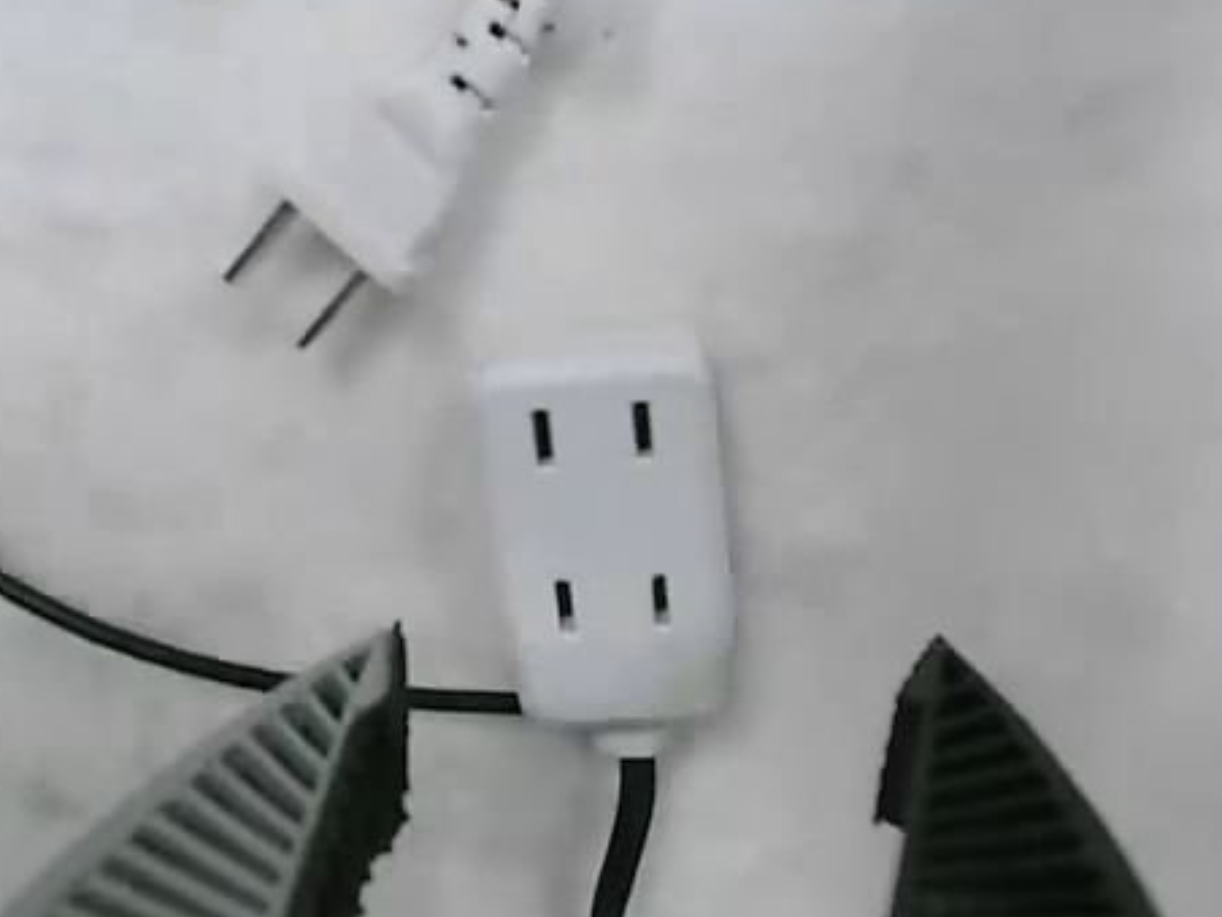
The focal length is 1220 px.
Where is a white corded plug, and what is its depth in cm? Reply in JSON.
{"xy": [374, 179], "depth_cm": 15.3}
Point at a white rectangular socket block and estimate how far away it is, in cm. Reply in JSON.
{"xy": [601, 444], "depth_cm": 16.2}
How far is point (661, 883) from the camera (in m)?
0.188
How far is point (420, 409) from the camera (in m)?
0.171
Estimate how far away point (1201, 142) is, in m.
0.149
